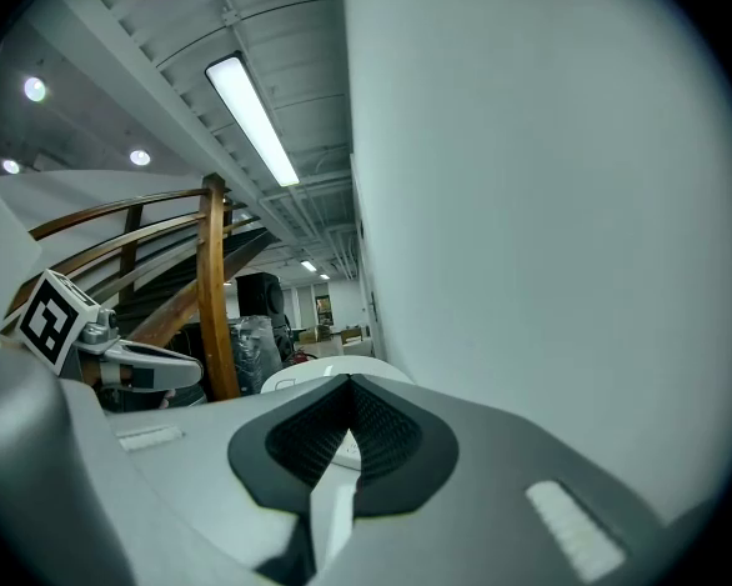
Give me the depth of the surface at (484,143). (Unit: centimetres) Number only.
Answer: 13.8
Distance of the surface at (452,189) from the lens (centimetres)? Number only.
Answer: 21.7
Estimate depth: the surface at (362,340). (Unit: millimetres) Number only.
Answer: 3982
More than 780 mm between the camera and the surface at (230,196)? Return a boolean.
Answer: True
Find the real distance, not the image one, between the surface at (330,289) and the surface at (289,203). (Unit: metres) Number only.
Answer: 2.811
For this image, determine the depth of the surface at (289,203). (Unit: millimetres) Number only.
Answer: 1864
